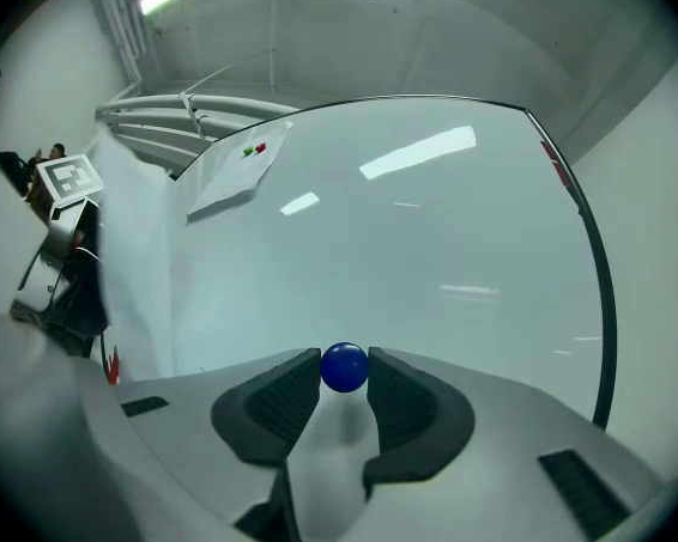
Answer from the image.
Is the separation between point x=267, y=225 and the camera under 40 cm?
yes
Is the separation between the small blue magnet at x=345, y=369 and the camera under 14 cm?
yes
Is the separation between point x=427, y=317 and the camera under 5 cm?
no
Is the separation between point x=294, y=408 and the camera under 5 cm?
no
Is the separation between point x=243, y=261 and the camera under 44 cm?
yes
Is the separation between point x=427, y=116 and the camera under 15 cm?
no
